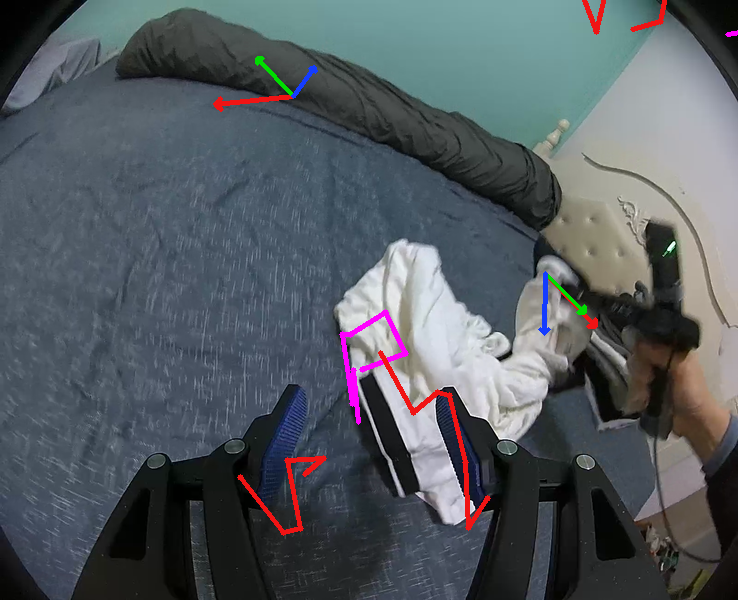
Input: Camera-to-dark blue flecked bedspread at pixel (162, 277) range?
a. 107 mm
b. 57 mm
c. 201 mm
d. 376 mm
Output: c
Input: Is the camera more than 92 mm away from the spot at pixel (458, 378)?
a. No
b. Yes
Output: b
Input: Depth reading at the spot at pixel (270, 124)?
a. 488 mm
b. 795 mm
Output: a
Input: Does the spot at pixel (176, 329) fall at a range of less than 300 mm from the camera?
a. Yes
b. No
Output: a
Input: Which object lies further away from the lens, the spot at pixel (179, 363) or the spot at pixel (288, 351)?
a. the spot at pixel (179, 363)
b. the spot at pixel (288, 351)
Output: b
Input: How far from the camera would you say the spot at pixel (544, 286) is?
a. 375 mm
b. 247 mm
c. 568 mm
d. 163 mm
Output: b
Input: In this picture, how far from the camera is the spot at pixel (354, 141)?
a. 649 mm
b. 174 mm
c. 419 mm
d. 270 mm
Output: a
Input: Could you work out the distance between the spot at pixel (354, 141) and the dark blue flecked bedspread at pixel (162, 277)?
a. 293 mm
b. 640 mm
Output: b
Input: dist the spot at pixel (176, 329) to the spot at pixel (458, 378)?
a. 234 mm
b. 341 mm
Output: a
